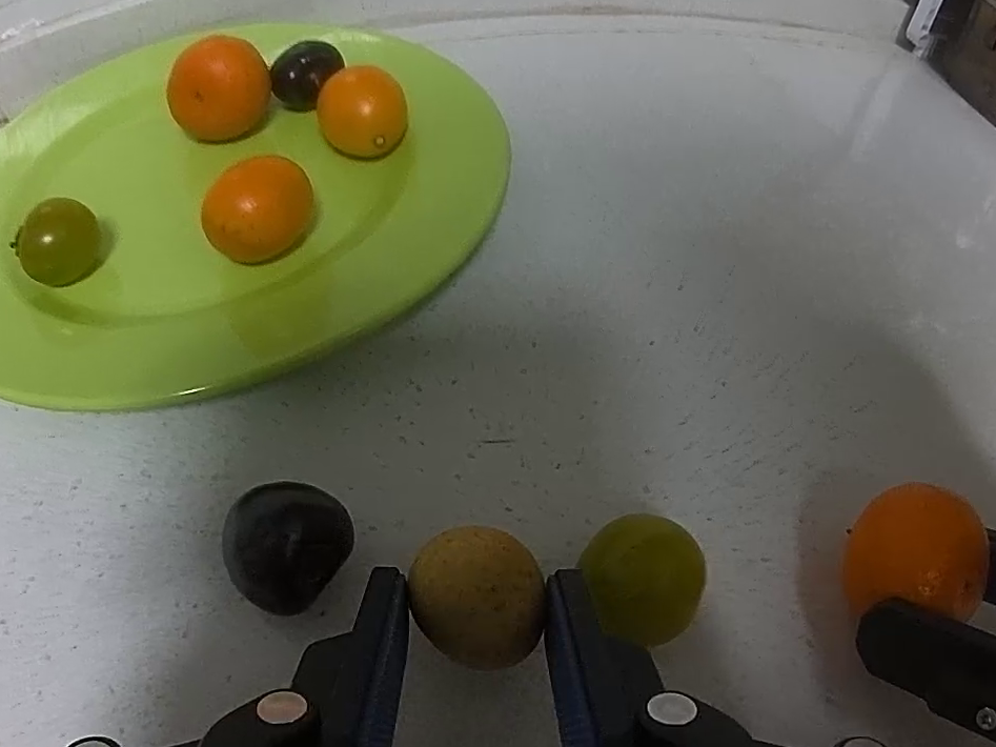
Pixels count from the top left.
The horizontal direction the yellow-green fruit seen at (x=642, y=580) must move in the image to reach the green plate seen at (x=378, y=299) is left.
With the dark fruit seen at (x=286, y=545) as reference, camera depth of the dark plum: farther.
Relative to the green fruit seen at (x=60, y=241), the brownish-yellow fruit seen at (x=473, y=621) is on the right in the image.
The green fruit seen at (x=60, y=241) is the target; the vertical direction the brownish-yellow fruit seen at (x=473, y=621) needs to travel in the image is up.
